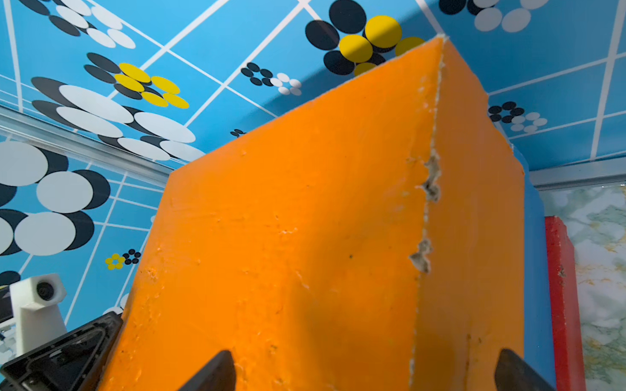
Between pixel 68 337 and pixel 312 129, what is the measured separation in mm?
294

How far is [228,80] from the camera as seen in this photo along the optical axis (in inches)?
14.64

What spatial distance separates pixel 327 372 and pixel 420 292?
0.147 ft

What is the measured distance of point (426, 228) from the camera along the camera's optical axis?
9.0 centimetres

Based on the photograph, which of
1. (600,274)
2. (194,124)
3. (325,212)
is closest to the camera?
(325,212)

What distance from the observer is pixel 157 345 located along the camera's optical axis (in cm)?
22.2

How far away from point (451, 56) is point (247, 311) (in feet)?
0.478

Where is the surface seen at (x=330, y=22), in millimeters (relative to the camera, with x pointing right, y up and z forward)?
(17, 143, 257)

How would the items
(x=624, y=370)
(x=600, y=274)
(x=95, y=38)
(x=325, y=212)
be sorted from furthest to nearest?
(x=95, y=38) → (x=600, y=274) → (x=624, y=370) → (x=325, y=212)

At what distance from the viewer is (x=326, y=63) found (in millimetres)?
302

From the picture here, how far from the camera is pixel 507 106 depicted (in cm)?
28.1

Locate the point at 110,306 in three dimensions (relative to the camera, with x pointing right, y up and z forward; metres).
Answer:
(-0.421, -0.221, 0.678)

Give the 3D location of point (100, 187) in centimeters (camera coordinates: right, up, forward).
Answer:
(-44.2, 1.4, 68.9)

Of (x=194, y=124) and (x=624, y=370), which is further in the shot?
(x=194, y=124)

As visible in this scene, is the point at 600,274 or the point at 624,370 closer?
the point at 624,370

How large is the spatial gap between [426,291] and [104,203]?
765 mm

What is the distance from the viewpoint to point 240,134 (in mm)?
500

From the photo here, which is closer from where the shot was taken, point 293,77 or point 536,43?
point 536,43

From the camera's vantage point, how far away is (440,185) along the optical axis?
0.321 ft

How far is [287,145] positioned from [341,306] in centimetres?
9.5

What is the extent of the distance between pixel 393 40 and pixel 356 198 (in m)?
0.198

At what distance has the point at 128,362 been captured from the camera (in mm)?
254

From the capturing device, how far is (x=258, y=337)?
0.137 metres
